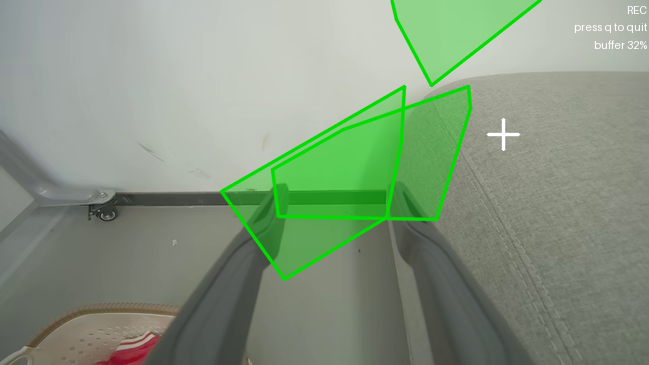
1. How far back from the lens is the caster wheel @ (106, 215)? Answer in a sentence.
It's about 61.2 centimeters away.
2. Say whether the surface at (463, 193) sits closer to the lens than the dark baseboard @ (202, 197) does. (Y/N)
Y
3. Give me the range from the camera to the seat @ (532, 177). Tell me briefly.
Around 17.3 centimeters.
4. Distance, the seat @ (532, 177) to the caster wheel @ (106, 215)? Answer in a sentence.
They're about 82.6 centimeters apart.
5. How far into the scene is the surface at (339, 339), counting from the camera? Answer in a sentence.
Its depth is about 41.7 centimeters.
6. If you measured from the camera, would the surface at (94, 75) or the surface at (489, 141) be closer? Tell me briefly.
Closer: the surface at (489, 141)
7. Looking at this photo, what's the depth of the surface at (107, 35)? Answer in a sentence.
It's roughly 36.6 centimeters from the lens.
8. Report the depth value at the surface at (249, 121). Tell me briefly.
Close to 45.5 centimeters.
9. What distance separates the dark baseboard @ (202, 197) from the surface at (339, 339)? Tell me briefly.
approx 44.0 centimeters
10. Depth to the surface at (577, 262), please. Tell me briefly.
Roughly 13.2 centimeters.
